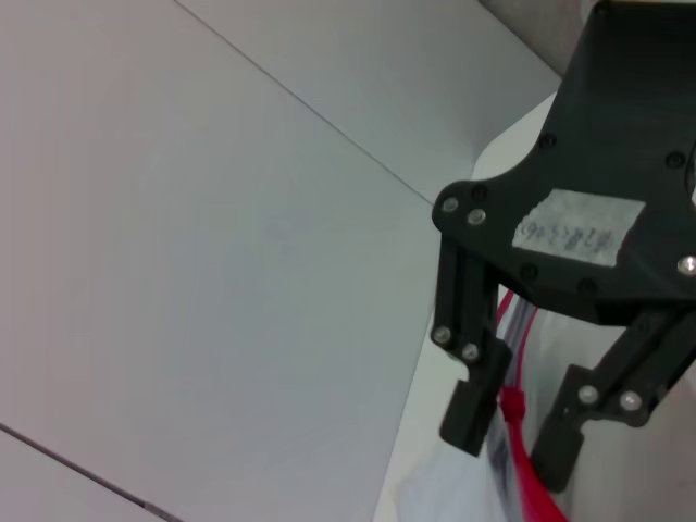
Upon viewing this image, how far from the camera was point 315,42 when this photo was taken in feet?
2.442

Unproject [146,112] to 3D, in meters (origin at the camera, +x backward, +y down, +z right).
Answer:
(-0.562, -0.128, -0.164)

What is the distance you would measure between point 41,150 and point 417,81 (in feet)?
1.619

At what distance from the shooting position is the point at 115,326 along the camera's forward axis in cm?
46.3

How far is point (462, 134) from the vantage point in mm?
852

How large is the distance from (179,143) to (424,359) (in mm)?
291

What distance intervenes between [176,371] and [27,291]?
0.366ft

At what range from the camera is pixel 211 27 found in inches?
25.64

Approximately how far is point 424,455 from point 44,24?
456mm

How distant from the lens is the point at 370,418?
1.828 ft

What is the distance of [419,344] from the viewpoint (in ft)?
2.070

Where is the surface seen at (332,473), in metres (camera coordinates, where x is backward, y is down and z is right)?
(-0.513, 0.162, -0.007)

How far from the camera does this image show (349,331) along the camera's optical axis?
1.933 feet

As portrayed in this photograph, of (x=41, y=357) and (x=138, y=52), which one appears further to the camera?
(x=138, y=52)

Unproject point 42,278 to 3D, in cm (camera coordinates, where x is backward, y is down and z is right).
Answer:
(-44.9, 1.0, -20.0)

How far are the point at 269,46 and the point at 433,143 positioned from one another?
0.754 ft

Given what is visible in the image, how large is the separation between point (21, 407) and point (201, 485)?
126 mm

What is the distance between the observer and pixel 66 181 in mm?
491

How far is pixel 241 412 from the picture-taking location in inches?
19.31
